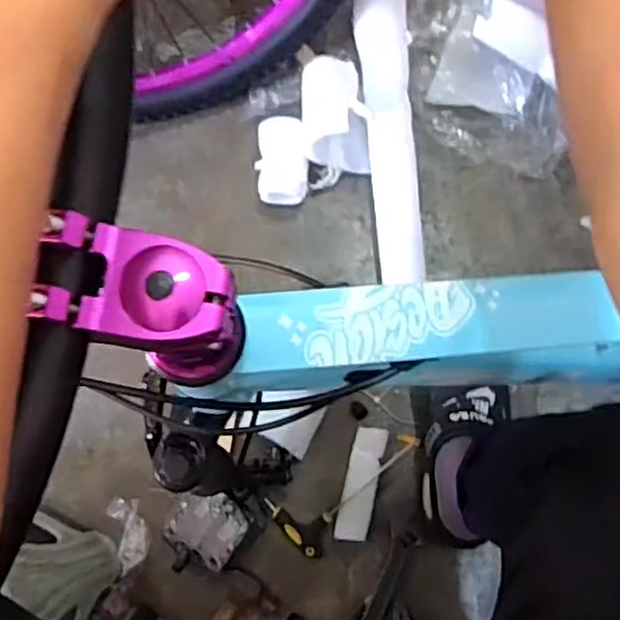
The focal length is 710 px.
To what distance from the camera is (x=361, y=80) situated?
0.992 m

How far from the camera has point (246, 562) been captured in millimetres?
889

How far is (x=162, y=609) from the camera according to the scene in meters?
0.878

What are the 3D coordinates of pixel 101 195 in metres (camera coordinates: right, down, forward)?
(-0.082, -0.043, 0.283)

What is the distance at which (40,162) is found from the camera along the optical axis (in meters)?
0.221

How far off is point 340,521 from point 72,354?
693 mm

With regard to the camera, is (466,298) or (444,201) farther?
(444,201)

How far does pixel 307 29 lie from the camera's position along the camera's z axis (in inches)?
37.73

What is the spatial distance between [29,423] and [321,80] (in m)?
0.793

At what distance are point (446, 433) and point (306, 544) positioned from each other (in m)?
0.233

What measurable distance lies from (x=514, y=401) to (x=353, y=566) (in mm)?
299

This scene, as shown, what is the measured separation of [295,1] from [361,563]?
699 millimetres

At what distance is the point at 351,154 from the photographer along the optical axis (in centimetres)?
99.9

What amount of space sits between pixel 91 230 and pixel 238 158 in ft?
2.529

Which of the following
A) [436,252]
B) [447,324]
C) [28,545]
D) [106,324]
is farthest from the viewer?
[436,252]

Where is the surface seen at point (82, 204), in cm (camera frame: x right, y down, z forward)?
(-8.8, -3.9, 27.9)

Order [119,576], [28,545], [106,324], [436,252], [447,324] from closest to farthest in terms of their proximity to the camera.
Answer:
[106,324]
[447,324]
[28,545]
[119,576]
[436,252]

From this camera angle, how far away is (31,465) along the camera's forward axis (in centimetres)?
25.1

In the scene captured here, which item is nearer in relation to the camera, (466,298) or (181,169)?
(466,298)

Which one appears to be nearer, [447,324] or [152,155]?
[447,324]

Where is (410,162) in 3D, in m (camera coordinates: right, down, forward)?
(0.126, -0.182, 0.958)

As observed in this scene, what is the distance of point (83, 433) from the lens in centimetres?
92.5

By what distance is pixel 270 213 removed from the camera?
3.328ft
